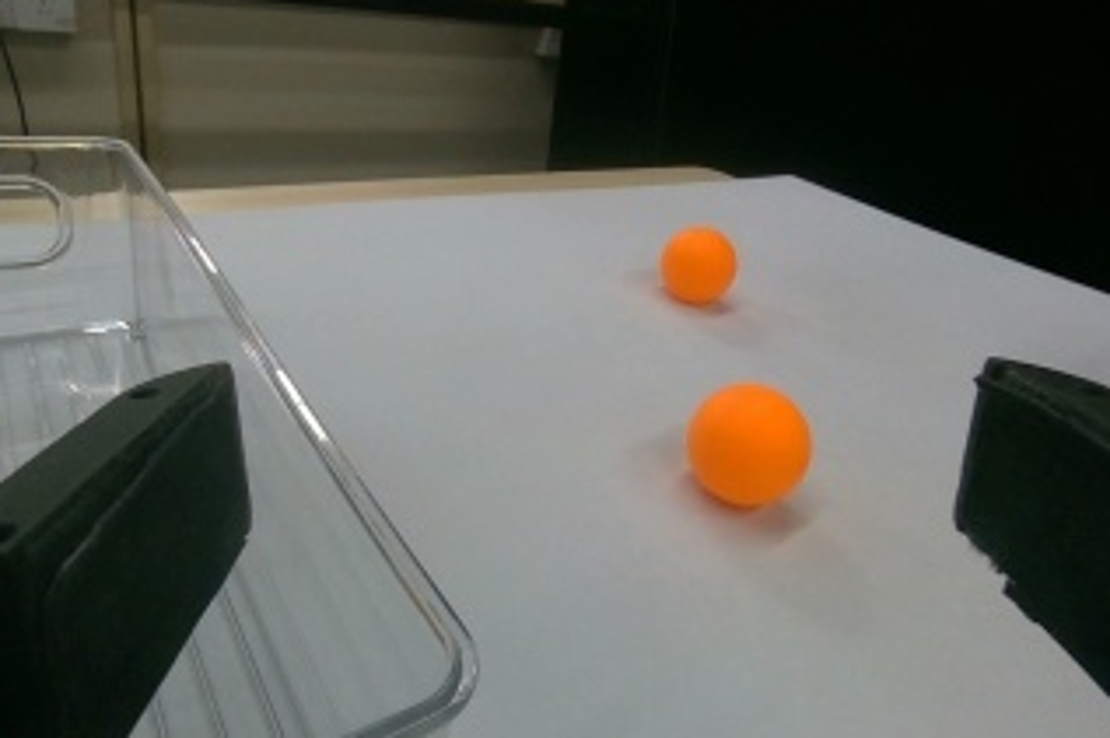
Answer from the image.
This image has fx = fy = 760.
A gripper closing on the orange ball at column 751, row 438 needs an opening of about 1.5 inches.
